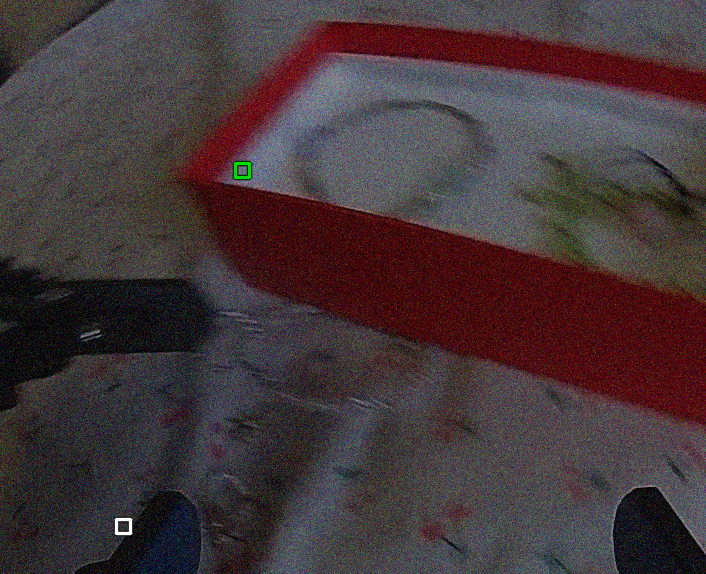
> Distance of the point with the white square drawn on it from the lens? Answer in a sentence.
The point with the white square drawn on it has a depth from the camera of 19.8 centimetres.
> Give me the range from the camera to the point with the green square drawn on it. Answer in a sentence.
In this image, the depth of the point with the green square drawn on it is roughly 21.7 centimetres.
